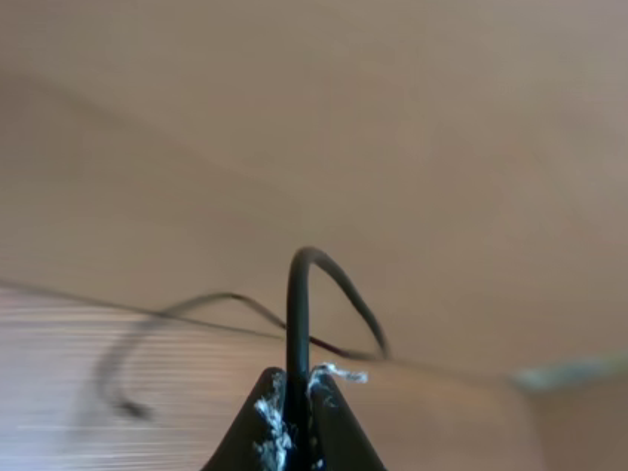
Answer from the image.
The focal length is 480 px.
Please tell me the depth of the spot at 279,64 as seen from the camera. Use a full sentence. The camera is separated from the spot at 279,64 by 262 mm.
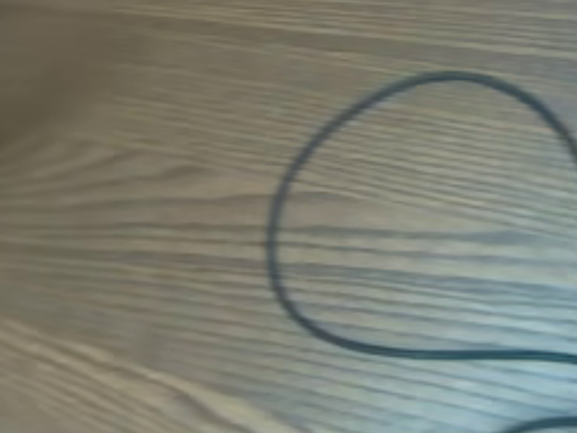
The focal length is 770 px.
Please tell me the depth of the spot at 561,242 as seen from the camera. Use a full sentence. The camera is separated from the spot at 561,242 by 372 mm.
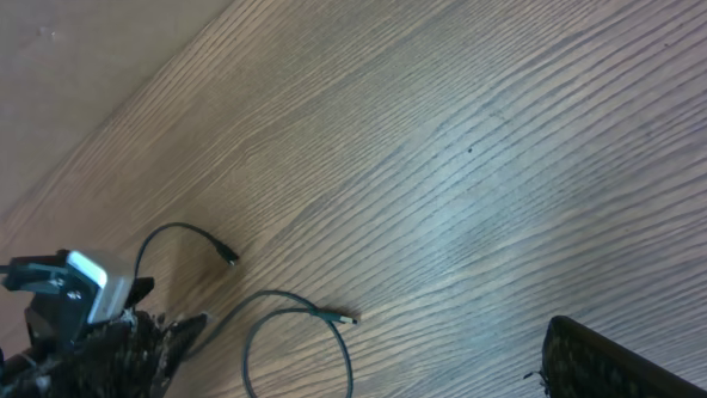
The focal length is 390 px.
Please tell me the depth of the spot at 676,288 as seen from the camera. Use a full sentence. The camera is separated from the spot at 676,288 by 276 mm.
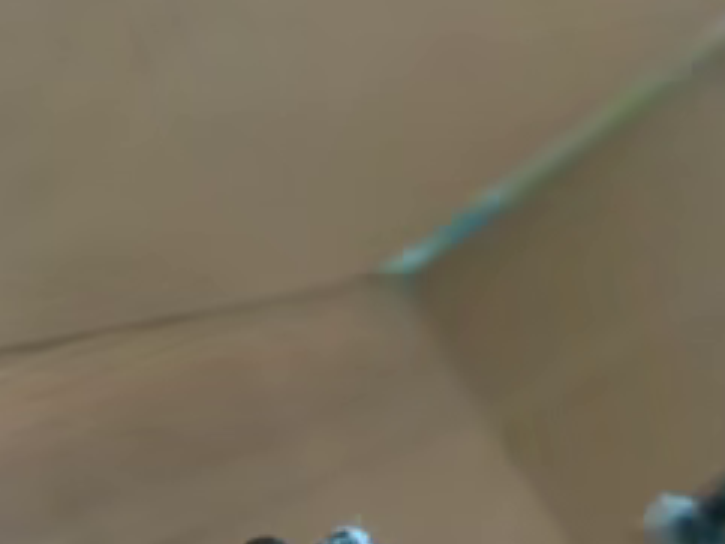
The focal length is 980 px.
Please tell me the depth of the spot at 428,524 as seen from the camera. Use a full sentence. The camera is separated from the spot at 428,524 by 945 mm.
